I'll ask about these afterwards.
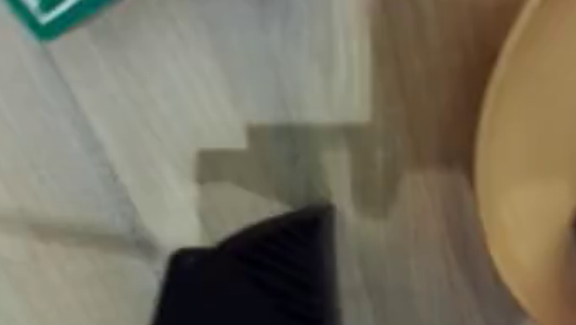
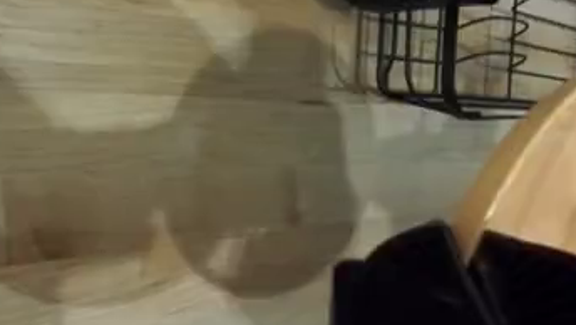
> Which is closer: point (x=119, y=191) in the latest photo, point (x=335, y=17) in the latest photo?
point (x=119, y=191) in the latest photo
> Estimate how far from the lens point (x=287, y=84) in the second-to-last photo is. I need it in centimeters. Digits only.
19.8
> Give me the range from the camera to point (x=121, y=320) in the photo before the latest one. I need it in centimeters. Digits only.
22.8
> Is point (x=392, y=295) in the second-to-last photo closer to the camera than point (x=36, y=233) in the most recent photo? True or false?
True.
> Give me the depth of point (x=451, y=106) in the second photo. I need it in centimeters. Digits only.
41.0
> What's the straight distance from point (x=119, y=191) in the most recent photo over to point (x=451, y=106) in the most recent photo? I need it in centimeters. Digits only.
22.1
